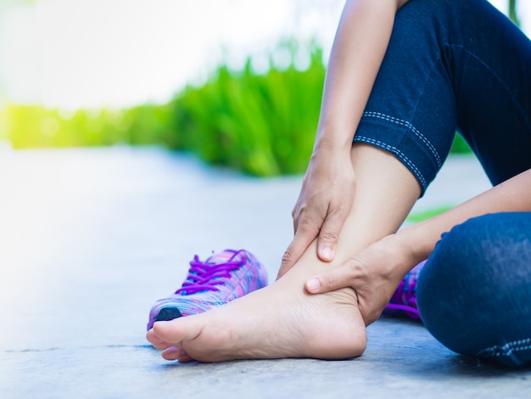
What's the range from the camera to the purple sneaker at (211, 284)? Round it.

Approximately 1.3 meters.

